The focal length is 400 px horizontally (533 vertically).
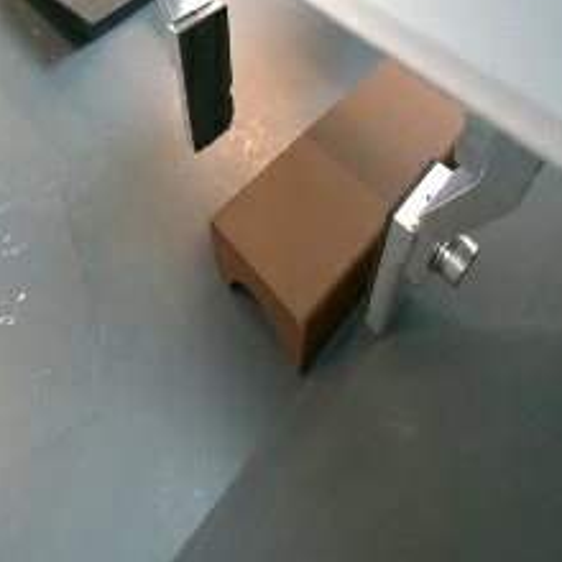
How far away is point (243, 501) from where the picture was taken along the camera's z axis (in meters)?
0.113

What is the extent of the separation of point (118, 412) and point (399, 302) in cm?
10.2

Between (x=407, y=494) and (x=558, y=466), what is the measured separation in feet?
0.088

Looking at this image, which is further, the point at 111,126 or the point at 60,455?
the point at 111,126

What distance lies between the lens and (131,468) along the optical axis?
0.133 meters

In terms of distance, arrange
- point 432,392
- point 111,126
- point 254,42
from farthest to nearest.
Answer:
1. point 254,42
2. point 111,126
3. point 432,392

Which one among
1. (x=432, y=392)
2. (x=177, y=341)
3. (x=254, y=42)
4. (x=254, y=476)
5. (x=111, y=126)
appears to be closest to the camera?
(x=432, y=392)

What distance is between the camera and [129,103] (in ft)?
0.697

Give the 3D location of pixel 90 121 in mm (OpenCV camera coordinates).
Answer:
(-100, -63, 206)

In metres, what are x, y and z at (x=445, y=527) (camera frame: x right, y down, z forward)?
(0.030, 0.033, 0.072)

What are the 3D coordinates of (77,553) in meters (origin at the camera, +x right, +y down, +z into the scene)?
(-0.064, 0.064, 0.122)

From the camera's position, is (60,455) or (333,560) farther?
(60,455)

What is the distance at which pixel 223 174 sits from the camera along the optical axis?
19.0 centimetres

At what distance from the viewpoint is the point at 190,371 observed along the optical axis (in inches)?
5.83

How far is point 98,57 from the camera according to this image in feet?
0.753

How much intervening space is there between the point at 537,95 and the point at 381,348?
0.072m

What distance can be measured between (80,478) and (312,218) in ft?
0.341

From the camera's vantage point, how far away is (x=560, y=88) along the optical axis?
0.202 feet

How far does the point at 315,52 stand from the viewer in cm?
23.2

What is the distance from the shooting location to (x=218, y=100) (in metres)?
0.153

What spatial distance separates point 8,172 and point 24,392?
3.69 inches

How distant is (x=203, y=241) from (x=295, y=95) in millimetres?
85
